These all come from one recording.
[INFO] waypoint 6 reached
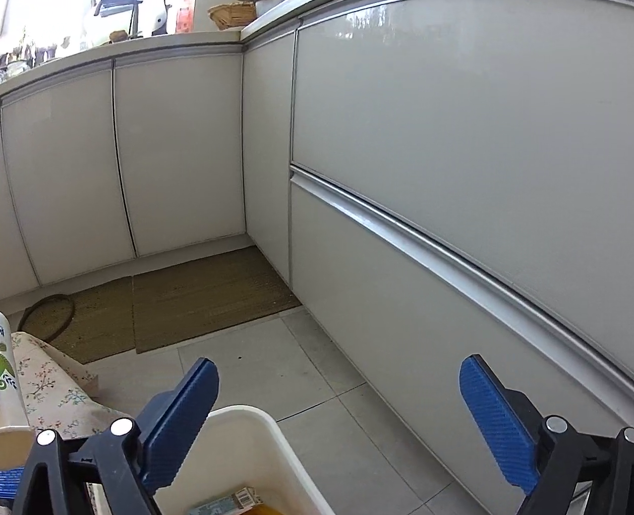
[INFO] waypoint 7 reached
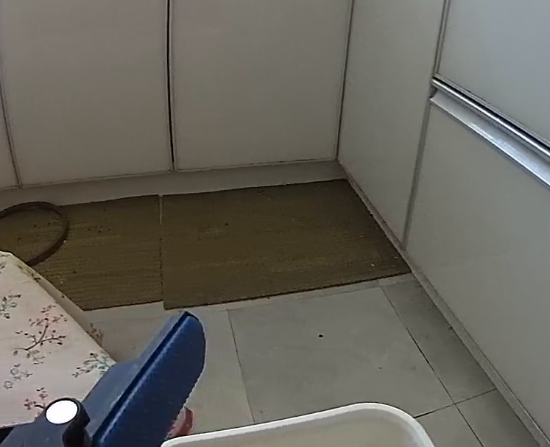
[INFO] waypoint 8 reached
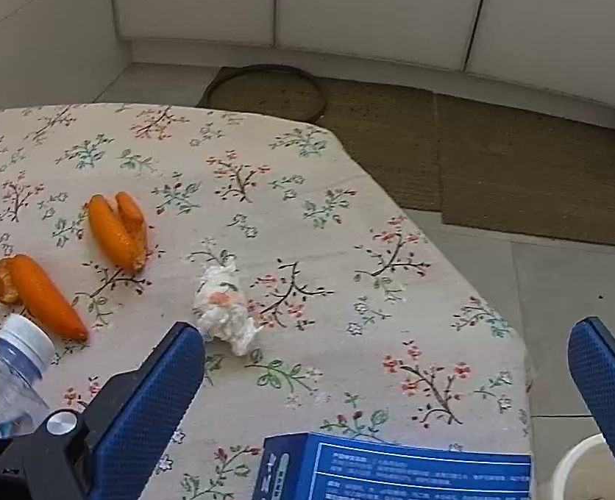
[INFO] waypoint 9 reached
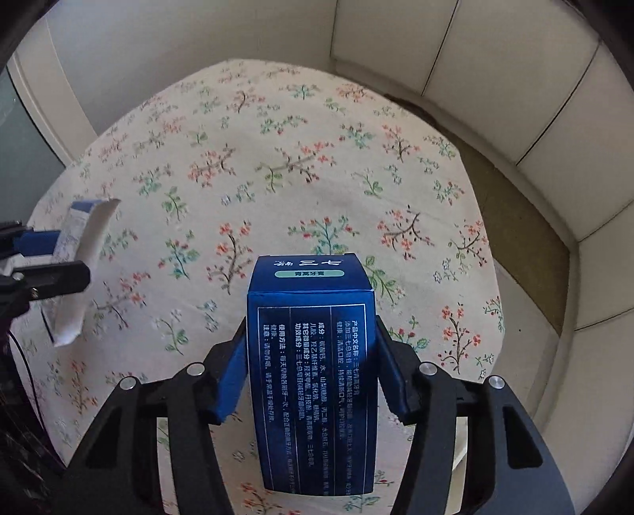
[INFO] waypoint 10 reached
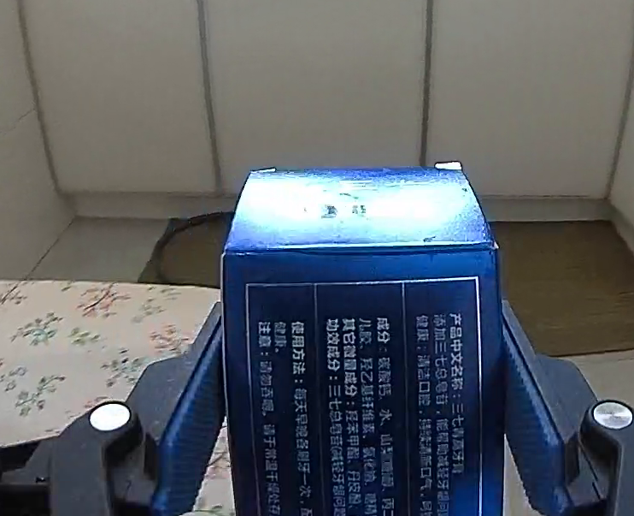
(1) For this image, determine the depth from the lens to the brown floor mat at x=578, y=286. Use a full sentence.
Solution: The z-distance from the camera to the brown floor mat at x=578, y=286 is 89.1 cm.
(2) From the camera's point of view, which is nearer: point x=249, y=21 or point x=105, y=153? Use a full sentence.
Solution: Comparing point x=249, y=21 and point x=105, y=153, the smaller distance from the camera belongs to point x=249, y=21.
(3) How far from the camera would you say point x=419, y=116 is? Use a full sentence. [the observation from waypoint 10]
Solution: The estimated depth of point x=419, y=116 from the camera is 92.3 cm.
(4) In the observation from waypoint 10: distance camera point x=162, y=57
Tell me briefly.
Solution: From the lens, point x=162, y=57 is about 89.4 cm away.
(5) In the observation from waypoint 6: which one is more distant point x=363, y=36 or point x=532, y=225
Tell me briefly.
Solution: For point x=363, y=36 versus point x=532, y=225, the deeper object is point x=363, y=36.
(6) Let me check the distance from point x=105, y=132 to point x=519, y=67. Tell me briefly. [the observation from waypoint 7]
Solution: Between point x=105, y=132 and point x=519, y=67, the distance is 84.9 cm.
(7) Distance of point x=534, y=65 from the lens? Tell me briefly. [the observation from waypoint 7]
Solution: Point x=534, y=65 has a depth from the camera of 41.4 cm.
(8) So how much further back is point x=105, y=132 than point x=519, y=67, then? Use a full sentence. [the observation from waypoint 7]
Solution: The depth gap between point x=519, y=67 and the farther point x=105, y=132 is 52.8 cm.
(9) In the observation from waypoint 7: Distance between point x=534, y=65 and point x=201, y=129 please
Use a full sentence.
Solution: The segment joining point x=534, y=65 and point x=201, y=129 has a length of 74.9 cm.
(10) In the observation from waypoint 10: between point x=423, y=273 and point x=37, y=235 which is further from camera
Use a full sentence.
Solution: Between point x=423, y=273 and point x=37, y=235, the more distant from the lens is point x=37, y=235.
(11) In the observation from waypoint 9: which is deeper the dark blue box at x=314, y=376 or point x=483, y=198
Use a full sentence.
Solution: Of the dark blue box at x=314, y=376 and point x=483, y=198, the one sitting further away is point x=483, y=198.
